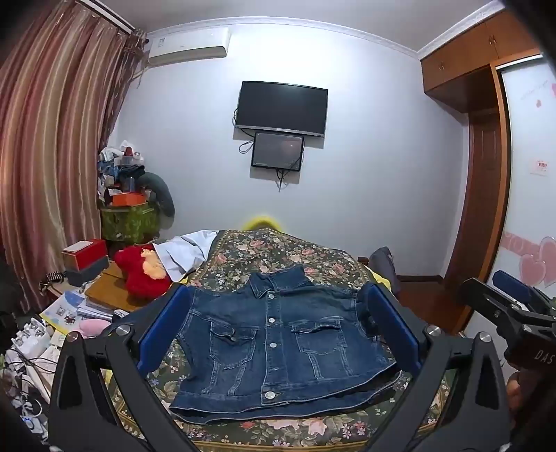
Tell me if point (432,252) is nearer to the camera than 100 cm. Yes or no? No.
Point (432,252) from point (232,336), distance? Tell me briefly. The Euclidean distance from point (432,252) to point (232,336) measures 234.0 cm.
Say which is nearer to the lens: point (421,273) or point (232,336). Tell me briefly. Comparing how far point (421,273) and point (232,336) are from the camera, the nearer is point (232,336).
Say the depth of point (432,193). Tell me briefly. In this image, the depth of point (432,193) is roughly 178.7 cm.
